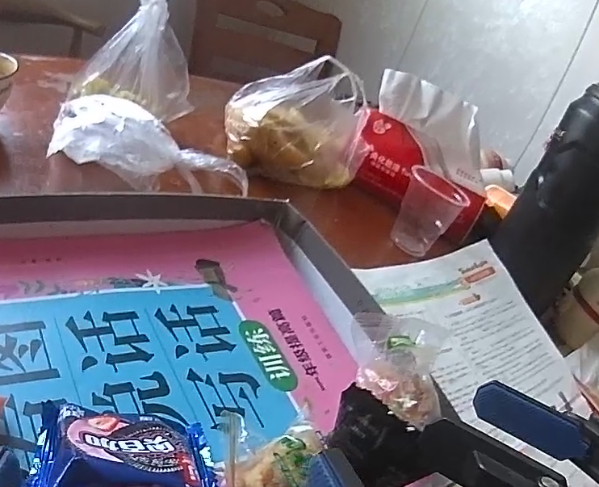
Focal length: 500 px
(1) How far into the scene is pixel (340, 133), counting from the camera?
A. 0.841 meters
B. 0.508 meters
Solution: B
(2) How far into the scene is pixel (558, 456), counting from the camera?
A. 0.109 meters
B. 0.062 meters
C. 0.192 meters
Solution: C
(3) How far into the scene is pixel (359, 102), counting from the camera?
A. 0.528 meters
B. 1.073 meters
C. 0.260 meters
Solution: A
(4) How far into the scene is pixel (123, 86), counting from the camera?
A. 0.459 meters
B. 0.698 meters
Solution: A
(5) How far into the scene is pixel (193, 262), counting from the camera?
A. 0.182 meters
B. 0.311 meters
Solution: B
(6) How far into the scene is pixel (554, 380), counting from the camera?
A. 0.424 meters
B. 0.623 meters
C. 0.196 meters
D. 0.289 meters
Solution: A
